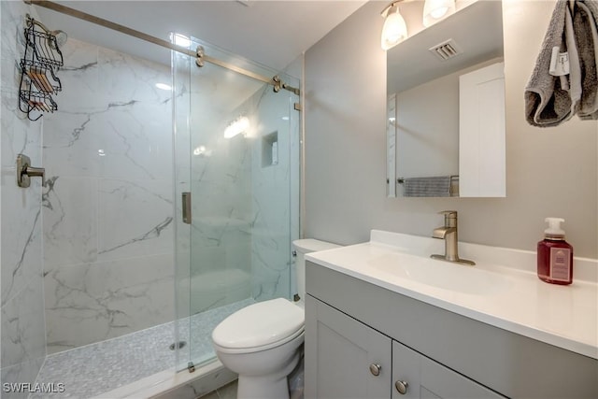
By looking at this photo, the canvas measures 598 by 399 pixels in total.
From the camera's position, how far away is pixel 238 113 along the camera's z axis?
1767 mm

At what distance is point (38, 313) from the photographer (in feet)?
4.82

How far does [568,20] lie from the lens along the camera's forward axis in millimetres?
562

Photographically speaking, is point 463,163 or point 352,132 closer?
point 463,163

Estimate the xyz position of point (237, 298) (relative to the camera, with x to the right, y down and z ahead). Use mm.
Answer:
(-479, 774, 1812)

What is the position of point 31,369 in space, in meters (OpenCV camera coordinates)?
(-1.49, 0.95, 1.29)

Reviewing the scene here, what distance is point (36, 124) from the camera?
147 centimetres

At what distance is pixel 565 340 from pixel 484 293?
36cm

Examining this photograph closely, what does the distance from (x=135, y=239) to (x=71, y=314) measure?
0.63 meters

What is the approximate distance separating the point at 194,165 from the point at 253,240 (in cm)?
79

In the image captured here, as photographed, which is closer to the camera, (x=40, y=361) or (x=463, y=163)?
(x=463, y=163)

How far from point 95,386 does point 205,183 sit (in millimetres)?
1316

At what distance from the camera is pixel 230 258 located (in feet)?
5.88

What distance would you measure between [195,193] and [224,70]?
86 cm

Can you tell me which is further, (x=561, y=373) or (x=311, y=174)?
(x=311, y=174)

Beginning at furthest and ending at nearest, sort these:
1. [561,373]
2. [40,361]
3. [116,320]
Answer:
[116,320]
[40,361]
[561,373]

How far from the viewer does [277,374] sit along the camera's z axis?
1.16m

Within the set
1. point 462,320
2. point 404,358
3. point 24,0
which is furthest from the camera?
point 24,0

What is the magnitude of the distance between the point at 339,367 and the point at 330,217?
0.88 metres

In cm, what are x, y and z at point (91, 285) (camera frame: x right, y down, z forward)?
(-156, 65, 174)

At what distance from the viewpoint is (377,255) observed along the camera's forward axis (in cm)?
100

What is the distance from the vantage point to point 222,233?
1.72 meters

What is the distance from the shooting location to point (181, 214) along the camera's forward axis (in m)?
1.48
